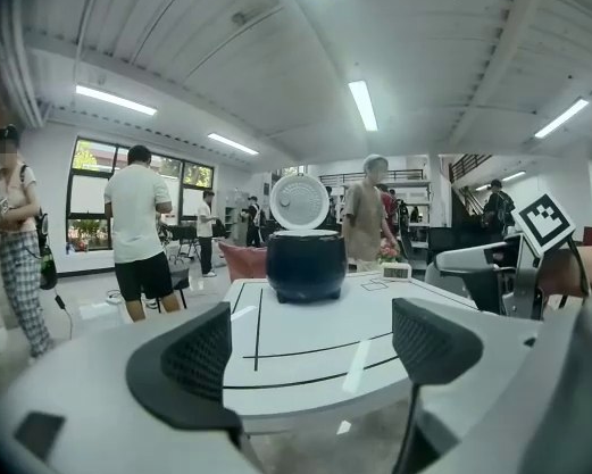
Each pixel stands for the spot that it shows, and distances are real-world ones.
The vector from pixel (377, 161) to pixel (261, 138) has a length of 302 centimeters.
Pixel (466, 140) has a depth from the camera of 224 centimeters.
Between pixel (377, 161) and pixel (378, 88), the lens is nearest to pixel (377, 161).
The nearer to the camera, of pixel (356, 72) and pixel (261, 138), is pixel (356, 72).
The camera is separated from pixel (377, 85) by 162 centimeters.
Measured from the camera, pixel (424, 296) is 50 centimeters away.
